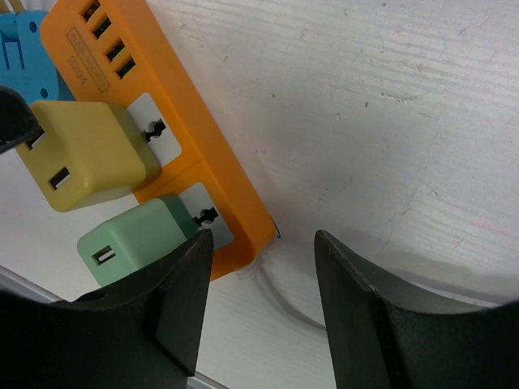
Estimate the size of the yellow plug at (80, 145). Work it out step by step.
Physical size ≈ 4.5 cm
Edges: (54, 101), (113, 199)
Size in the image = sqrt((113 - 54)^2 + (199 - 101)^2) = 114 px
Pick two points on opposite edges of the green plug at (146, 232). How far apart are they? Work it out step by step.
Physical size ≈ 4.9 cm
Edges: (86, 264), (186, 212)
Size in the image = sqrt((186 - 86)^2 + (264 - 212)^2) = 113 px
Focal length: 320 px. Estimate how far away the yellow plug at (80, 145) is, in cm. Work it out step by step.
Distance from the camera = focal length * physical size / size in the image = 320 * 4.5 / 114 = 12.6 cm
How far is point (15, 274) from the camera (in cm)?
27.1
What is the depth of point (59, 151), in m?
0.12
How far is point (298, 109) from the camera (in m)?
0.16
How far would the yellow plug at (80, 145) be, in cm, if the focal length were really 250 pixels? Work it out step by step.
Distance from the camera = focal length * physical size / size in the image = 250 * 4.5 / 114 = 9.9 cm
